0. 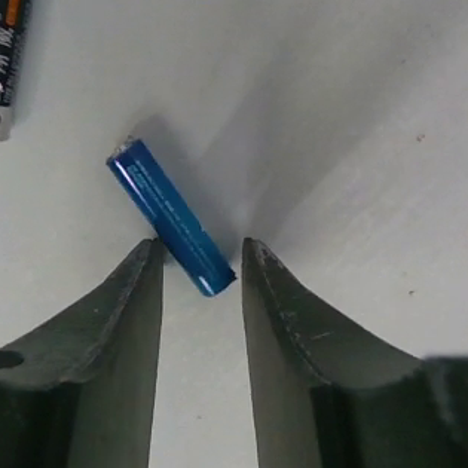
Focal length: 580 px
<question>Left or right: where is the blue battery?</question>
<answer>left</answer>
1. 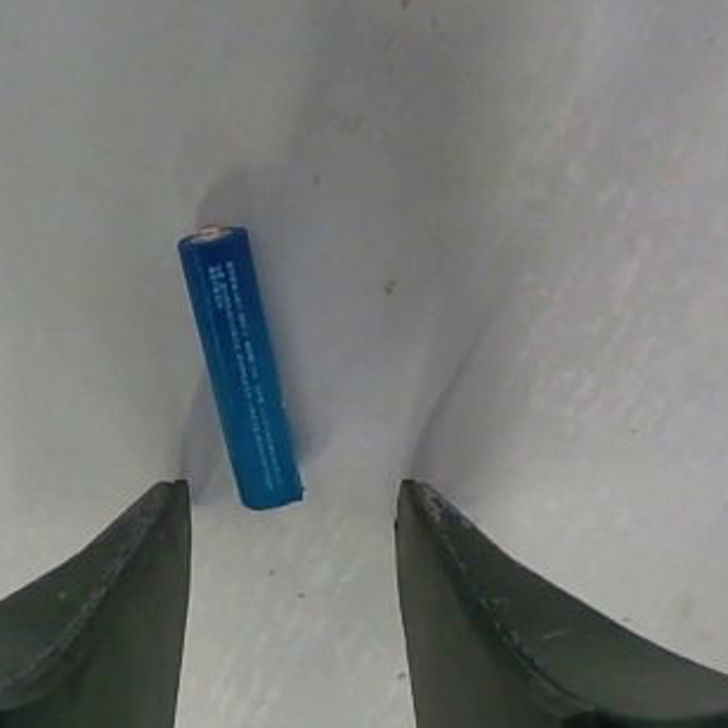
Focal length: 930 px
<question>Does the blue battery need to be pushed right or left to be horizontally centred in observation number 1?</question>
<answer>right</answer>
